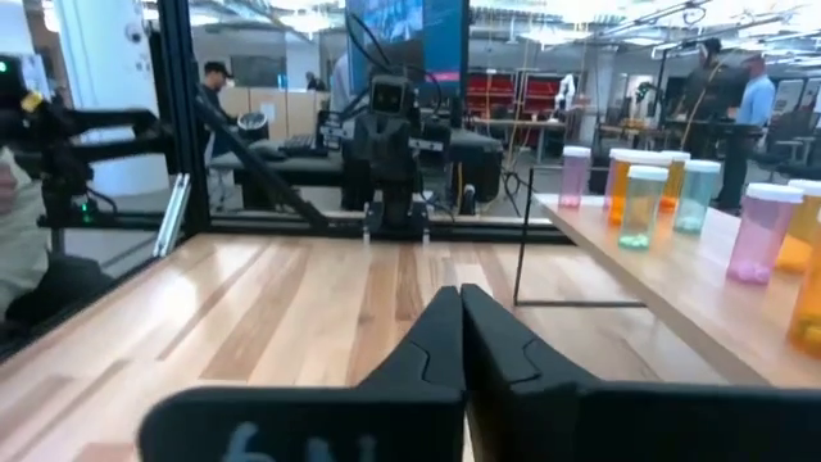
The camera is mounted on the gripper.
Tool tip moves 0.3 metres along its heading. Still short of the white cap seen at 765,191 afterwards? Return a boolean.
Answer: false
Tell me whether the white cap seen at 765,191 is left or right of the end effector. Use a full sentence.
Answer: The lateral correction needed for the white cap seen at 765,191 is to the right.
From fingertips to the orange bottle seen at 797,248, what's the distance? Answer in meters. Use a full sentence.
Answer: Right now, the orange bottle seen at 797,248 is 0.307 metres from the gripper tips.
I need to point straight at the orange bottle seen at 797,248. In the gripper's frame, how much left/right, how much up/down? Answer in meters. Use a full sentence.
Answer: It's 0.252 metres right and 0.055 metres down in the gripper's frame.
